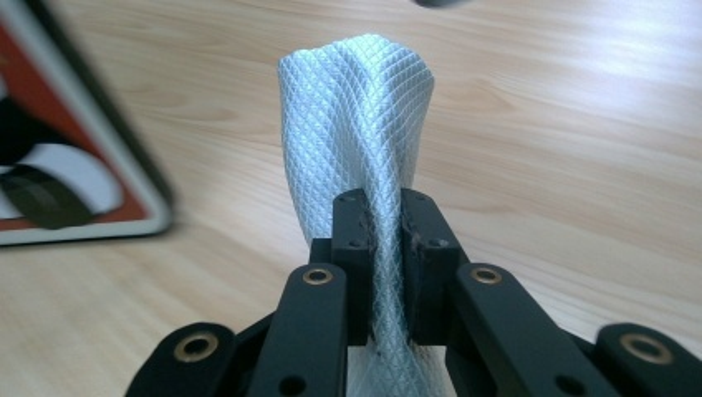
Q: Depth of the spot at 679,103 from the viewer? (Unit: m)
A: That's 0.180 metres.
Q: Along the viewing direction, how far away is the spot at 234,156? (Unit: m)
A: About 0.227 metres from the camera.
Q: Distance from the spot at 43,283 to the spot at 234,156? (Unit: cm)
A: Roughly 13.2 centimetres in a straight line.
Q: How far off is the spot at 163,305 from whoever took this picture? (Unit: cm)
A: Depth: 18.6 centimetres.
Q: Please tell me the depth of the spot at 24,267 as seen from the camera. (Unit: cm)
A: About 21.9 centimetres from the camera.
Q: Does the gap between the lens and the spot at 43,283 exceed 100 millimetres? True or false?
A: true
